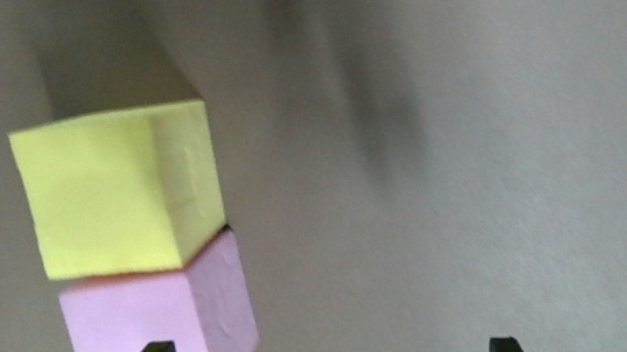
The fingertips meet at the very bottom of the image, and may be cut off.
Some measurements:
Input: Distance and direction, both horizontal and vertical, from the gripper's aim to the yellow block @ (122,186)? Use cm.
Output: left: 8.7cm / up: 4.2cm
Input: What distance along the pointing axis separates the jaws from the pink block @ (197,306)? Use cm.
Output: about 5.6cm
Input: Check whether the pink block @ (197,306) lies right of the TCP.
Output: no
